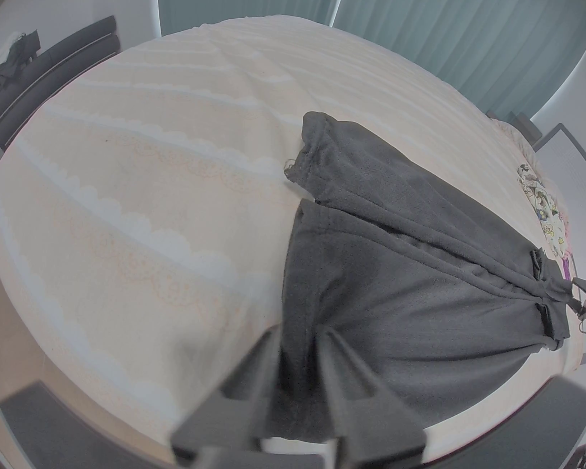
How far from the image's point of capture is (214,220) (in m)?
0.108

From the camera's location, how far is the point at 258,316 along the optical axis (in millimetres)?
91

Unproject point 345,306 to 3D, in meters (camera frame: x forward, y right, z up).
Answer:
(0.094, 0.028, -0.039)

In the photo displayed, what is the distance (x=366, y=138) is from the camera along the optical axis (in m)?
0.131

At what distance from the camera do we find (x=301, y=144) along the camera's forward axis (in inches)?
5.97

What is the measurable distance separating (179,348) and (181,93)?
242 millimetres

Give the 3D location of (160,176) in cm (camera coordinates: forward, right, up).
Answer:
(11.3, -9.5, 4.1)

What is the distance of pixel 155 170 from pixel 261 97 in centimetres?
13.7

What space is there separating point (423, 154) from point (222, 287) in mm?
258

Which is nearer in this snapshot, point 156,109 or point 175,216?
point 175,216

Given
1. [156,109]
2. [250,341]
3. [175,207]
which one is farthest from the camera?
[156,109]

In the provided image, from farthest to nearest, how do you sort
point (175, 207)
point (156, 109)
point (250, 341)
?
point (156, 109)
point (175, 207)
point (250, 341)

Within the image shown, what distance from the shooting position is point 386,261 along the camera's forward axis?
104mm

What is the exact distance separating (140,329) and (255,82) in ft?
0.864

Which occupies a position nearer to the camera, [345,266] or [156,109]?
[345,266]

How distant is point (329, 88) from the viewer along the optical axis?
21.5cm

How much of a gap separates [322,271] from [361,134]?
0.112 metres

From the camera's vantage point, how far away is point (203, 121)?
0.144 metres

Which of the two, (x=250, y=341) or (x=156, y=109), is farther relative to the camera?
(x=156, y=109)

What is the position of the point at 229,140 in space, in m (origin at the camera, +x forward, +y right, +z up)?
(0.139, -0.052, 0.077)

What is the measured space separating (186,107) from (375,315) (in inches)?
9.39

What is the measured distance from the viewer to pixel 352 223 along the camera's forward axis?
108 mm

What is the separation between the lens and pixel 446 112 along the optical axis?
1.067ft
